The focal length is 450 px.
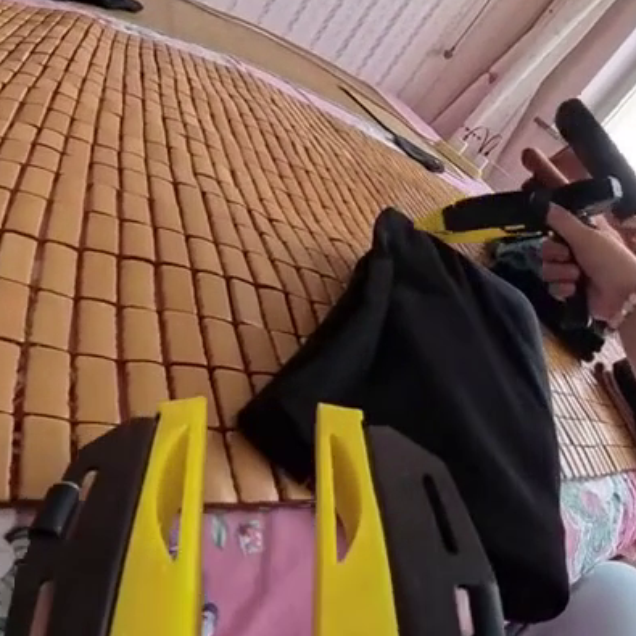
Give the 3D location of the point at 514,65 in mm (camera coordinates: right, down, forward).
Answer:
(1034, -1342, 2111)

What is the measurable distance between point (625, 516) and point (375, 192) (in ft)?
2.012

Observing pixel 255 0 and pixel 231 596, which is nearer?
pixel 231 596

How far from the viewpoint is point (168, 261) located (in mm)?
312

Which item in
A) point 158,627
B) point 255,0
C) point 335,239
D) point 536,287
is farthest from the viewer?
point 255,0

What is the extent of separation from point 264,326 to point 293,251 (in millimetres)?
123

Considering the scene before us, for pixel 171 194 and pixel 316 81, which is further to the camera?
pixel 316 81

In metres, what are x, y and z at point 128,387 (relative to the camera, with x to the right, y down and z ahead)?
(-0.100, 0.034, 0.222)

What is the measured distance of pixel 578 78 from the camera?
79.64 inches

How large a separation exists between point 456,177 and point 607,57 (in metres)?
1.453

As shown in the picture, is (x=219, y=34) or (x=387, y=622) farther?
(x=219, y=34)

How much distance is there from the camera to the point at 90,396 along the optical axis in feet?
0.667

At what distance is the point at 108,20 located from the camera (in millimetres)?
788

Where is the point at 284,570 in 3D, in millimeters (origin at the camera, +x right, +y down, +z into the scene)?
(-15, 123, 198)

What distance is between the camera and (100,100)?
0.465 meters

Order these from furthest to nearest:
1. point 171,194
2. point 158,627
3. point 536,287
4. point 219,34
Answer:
point 219,34 → point 536,287 → point 171,194 → point 158,627

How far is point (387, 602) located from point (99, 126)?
48.3 centimetres

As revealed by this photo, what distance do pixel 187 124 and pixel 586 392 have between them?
732 millimetres

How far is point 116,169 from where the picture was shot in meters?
0.365

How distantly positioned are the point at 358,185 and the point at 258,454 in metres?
0.564

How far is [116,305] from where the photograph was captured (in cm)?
26.0

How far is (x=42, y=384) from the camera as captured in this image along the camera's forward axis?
19.0 cm

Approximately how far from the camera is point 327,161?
72.5 cm
